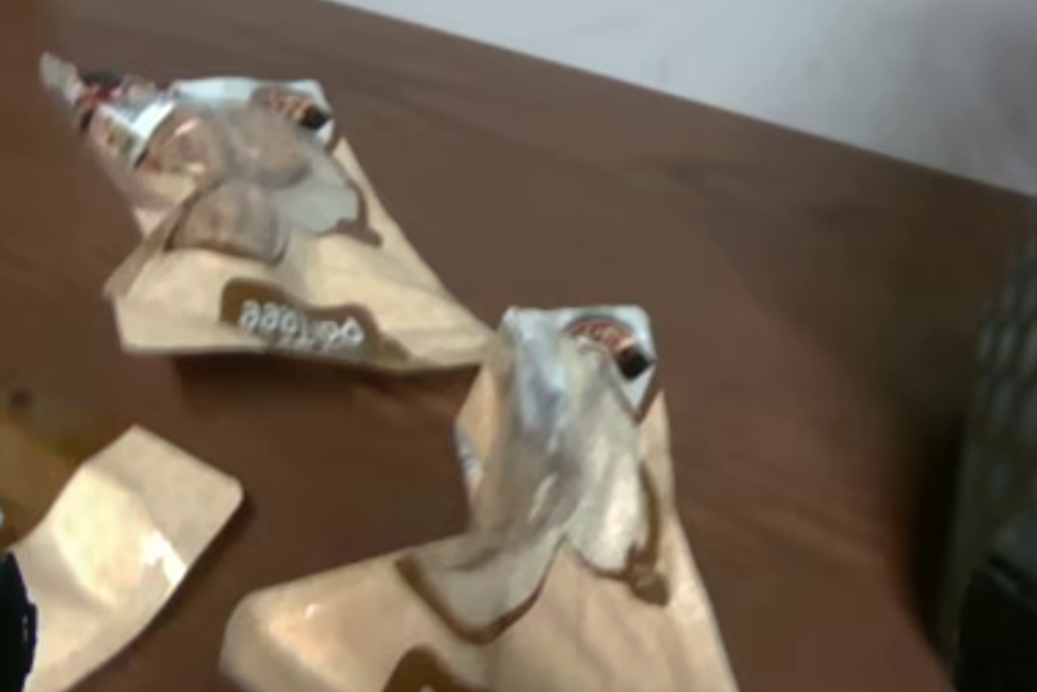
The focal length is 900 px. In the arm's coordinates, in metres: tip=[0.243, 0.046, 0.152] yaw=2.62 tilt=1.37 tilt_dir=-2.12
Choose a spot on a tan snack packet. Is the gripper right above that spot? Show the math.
Tan snack packet: pixel (503, 654)
Going straight down, the gripper lands: below the image
Offset right in the image: about 0.034 m
Offset up in the image: about 0.070 m
Image right, in the arm's axes = (cos(yaw), sin(yaw)) = (cos(2.62), sin(2.62)) = (-0.867, 0.498)
Image up, in the arm's axes = (-sin(yaw), cos(yaw)) = (-0.498, -0.867)
Move = offset right * image right + offset up * image up = 0.034 * (-0.867, 0.498) + 0.070 * (-0.498, -0.867) = (-0.064, -0.044) m
New position = tip + move = (0.243, 0.046) + (-0.064, -0.044) = (0.179, 0.002) m
Length of the move = sqrt((-0.064)^2 + (-0.044)^2) = 0.078 m
Lined up (within 0.02 m)? 0.078 >= 0.02, so no
